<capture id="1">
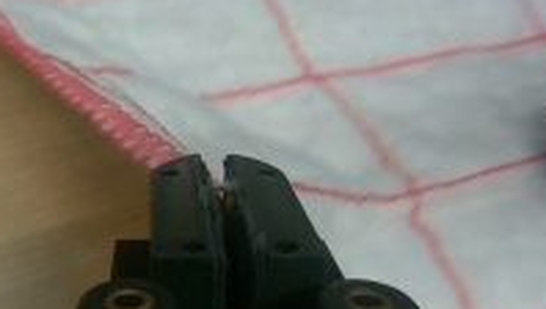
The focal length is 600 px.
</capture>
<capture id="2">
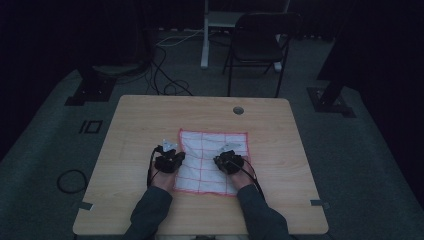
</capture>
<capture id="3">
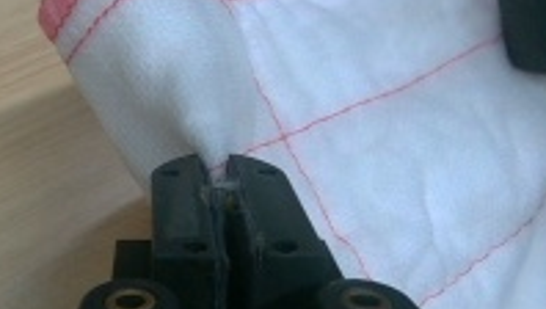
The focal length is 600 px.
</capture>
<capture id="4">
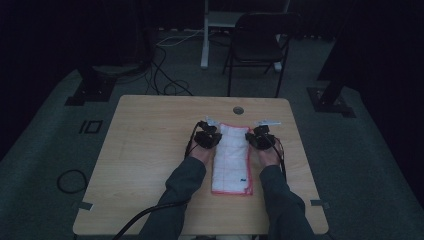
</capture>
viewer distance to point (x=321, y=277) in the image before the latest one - 7.7 centimetres
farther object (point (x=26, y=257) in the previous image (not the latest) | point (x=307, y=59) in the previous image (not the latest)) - Point (x=26, y=257) in the previous image (not the latest)
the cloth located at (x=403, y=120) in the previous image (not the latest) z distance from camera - 13.4 centimetres
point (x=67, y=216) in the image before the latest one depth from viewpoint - 16.3 centimetres
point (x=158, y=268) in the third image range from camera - 7.6 centimetres
